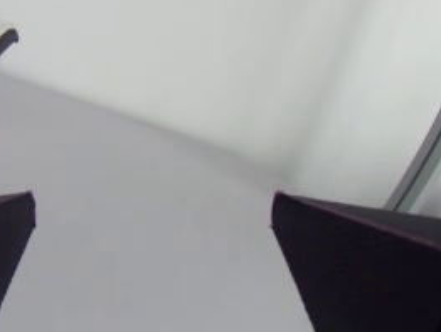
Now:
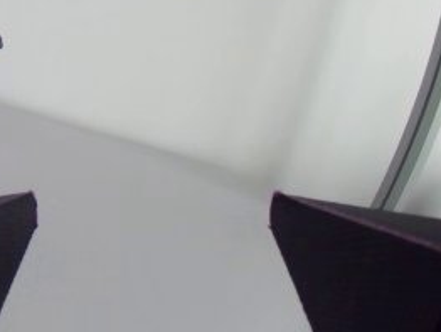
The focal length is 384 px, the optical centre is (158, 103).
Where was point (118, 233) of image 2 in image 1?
[124, 232]
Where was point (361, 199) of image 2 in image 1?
[376, 198]
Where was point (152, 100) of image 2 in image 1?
[174, 85]
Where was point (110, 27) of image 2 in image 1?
[134, 11]
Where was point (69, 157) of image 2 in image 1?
[86, 144]
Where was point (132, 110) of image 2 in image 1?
[153, 94]
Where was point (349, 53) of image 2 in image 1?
[378, 51]
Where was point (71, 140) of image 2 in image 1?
[90, 125]
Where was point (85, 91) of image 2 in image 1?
[107, 73]
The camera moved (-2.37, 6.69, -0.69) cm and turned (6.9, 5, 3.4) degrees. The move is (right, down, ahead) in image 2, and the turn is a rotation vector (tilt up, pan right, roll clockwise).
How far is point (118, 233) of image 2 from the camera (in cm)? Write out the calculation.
Match in image 1: (124, 232)
Lens distortion: too large to triangulate
Estimated depth ≈ 47.0 cm
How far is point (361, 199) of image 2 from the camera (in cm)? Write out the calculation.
Match in image 1: (376, 198)
Lens distortion: too large to triangulate
Estimated depth ≈ 90.5 cm
